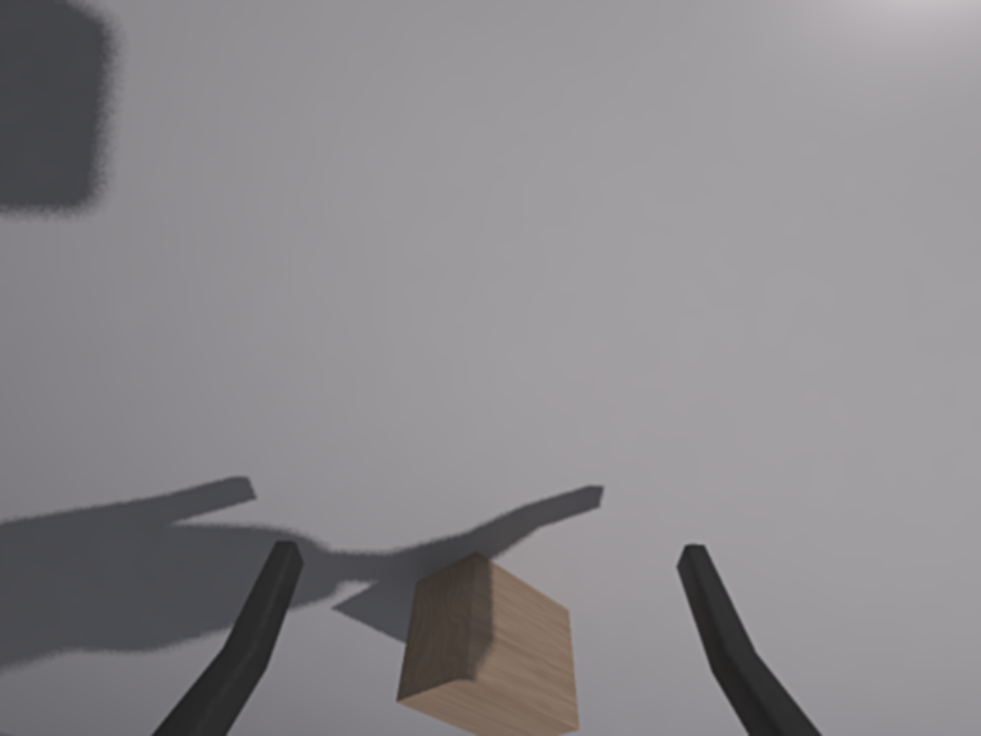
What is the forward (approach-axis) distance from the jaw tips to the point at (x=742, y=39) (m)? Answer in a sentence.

The gripper's remaining advance to be level with the point at (x=742, y=39) is 0.024 metres.

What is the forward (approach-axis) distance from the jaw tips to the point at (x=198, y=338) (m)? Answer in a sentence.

The gripper's remaining advance to be level with the point at (x=198, y=338) is 0.029 metres.

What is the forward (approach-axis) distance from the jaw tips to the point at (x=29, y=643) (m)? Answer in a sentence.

The gripper's remaining advance to be level with the point at (x=29, y=643) is 0.037 metres.

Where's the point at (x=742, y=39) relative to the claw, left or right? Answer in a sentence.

With respect to the fingers, the point at (x=742, y=39) is located on the right.

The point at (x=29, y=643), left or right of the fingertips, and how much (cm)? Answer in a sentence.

In the left-right direction, the point at (x=29, y=643) is displaced from the claw by 21.7 centimetres to the left.

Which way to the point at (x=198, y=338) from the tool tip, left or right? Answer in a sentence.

The point at (x=198, y=338) lies to the gripper's left.

